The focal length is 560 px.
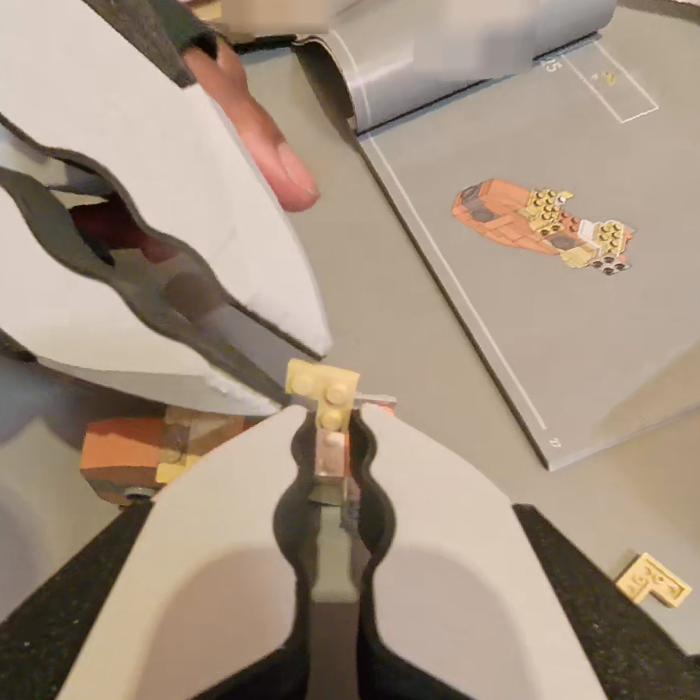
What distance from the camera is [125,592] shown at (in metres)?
0.07

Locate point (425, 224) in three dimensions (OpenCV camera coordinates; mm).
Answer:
(32, -50, 254)

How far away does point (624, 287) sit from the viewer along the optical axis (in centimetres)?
22.2

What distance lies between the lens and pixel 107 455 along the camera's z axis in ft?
0.54

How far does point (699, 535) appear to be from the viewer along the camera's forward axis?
6.72 inches

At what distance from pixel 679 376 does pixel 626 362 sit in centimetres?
1.7

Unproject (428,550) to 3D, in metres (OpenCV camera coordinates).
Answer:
(0.012, 0.031, 0.082)

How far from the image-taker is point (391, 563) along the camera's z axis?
7.9cm

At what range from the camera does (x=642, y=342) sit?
8.20 inches

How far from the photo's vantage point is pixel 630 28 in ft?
1.00

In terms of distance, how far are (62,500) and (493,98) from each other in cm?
26.1

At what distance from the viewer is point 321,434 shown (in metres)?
0.16

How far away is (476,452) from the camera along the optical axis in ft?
0.64

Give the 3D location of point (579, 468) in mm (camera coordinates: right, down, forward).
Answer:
(78, 42, 188)

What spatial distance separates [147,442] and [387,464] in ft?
0.30
